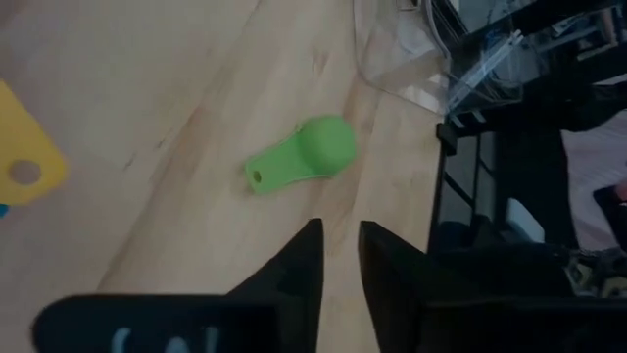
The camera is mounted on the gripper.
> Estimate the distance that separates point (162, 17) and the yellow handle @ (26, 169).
15.9 cm
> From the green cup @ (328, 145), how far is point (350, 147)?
2.7 cm
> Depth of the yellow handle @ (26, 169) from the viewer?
13.4 cm
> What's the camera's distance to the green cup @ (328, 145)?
29.7 cm
